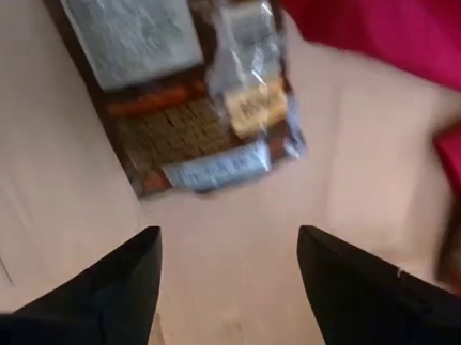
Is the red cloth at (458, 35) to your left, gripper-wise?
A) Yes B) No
B
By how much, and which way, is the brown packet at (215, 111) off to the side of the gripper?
Left 0.5 cm
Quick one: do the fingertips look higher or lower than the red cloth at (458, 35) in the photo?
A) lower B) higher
A
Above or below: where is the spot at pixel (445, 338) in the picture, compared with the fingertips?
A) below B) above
A
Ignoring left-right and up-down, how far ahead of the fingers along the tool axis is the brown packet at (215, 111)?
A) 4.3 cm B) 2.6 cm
B
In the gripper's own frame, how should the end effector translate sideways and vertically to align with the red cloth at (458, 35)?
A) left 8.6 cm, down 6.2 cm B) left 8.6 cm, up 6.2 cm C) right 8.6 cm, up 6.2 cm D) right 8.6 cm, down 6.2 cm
C
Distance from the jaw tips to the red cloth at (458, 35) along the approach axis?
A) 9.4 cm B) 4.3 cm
B
